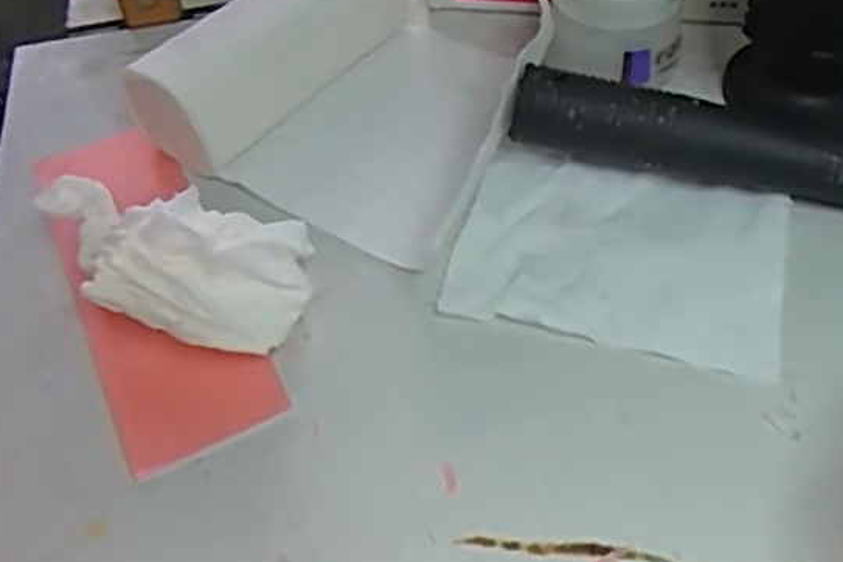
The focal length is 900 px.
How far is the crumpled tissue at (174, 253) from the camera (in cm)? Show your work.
Endpoints: (35, 203), (312, 294)
Real size: about 8.8 cm
Apparent size = sqrt((312 - 35)^2 + (294 - 203)^2) = 292 px
Distance = focal length * real size / apparent size = 900 * 8.8 / 292 = 27.1 cm
